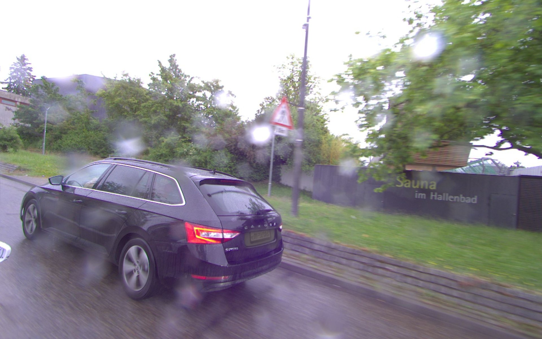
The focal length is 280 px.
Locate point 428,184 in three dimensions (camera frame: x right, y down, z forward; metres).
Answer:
(10.43, 0.45, 18.56)

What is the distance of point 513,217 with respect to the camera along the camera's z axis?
16.9 meters

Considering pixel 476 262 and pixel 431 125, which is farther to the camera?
pixel 431 125

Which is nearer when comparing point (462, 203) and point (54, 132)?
point (462, 203)

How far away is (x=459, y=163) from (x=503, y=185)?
330 centimetres

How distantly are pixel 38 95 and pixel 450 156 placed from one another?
127ft

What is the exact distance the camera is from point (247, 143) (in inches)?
861

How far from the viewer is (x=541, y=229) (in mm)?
15895

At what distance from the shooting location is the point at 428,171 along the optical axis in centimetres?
1860

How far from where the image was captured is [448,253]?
188 inches

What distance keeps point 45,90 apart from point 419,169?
39.4 meters

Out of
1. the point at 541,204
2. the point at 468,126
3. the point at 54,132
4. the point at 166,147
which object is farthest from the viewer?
the point at 54,132

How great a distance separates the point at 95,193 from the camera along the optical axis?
12.3 ft

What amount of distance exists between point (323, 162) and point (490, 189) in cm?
1168

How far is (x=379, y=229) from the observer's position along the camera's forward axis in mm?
6326

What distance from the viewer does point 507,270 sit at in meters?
4.32

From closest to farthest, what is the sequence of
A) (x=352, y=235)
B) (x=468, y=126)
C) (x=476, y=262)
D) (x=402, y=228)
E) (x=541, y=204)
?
(x=476, y=262) → (x=352, y=235) → (x=402, y=228) → (x=468, y=126) → (x=541, y=204)

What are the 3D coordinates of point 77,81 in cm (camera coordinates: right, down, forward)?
(-2168, -1027, 3102)

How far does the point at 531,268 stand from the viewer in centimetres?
439

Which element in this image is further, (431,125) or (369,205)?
(369,205)

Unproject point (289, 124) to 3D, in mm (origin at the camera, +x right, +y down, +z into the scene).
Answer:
(417, -1213, 6655)

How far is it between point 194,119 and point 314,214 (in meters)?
20.4

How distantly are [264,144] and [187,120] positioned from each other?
1013cm
